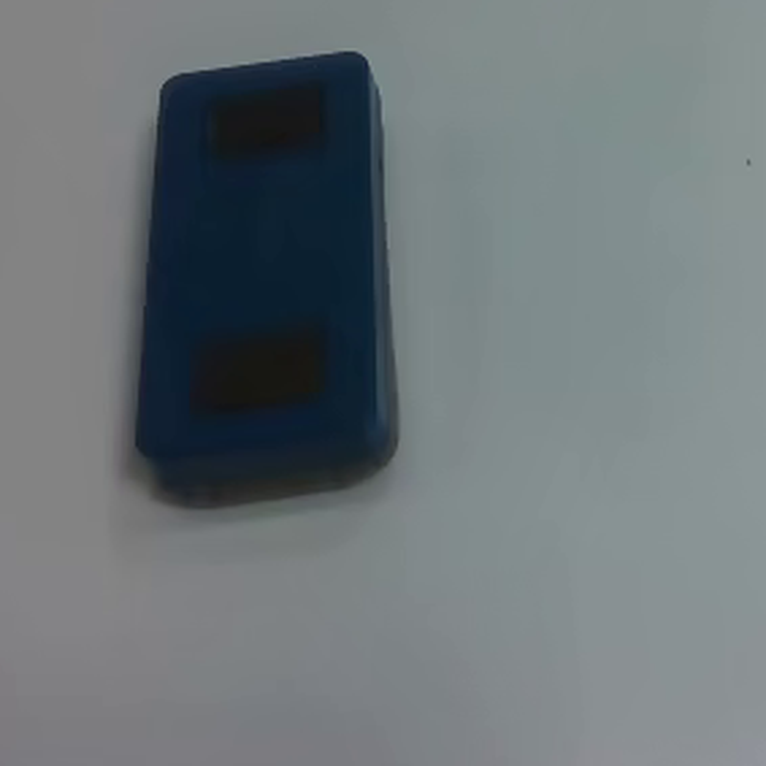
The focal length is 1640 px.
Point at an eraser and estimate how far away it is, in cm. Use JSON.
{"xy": [266, 277], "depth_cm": 37.8}
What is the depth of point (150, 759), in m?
0.334
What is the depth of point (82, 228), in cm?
41.3
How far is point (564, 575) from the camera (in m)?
0.355
